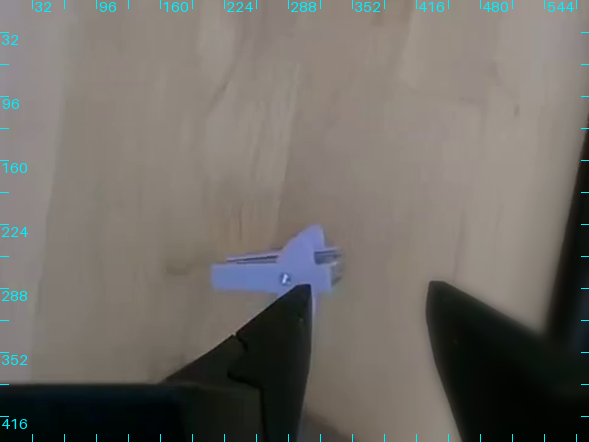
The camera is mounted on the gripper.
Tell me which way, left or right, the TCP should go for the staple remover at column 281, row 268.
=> Left, as far as I can tell.
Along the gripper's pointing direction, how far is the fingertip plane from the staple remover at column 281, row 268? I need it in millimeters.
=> About 46mm, forward only.
